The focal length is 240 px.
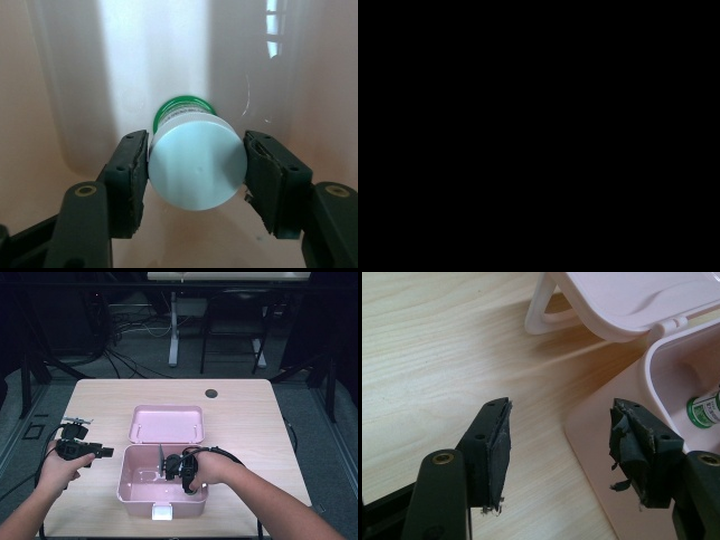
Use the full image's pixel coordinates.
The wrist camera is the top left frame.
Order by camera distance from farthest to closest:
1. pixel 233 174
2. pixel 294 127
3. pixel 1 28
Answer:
pixel 294 127, pixel 1 28, pixel 233 174

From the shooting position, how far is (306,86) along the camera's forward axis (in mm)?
139

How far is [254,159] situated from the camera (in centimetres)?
8.5

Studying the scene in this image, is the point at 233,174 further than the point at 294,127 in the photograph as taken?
No

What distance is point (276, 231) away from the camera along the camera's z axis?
7.4 cm

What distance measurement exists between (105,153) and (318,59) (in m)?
0.13

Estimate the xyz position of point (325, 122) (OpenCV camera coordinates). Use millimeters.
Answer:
(89, -7, 150)

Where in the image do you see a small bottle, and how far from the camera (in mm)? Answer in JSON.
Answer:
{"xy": [197, 168], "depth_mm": 85}

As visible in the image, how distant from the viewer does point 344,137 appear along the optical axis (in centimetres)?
15.5

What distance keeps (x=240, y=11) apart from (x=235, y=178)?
0.287 ft

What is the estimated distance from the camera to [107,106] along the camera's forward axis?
13.6 centimetres

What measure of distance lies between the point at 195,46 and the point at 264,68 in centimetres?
4.1

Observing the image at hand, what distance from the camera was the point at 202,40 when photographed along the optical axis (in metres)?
0.13

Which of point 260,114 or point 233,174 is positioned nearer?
point 233,174

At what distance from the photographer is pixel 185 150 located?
83 millimetres

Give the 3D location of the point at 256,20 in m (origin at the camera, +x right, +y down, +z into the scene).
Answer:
(0.040, -0.059, 0.126)

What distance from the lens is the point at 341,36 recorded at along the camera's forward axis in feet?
0.43
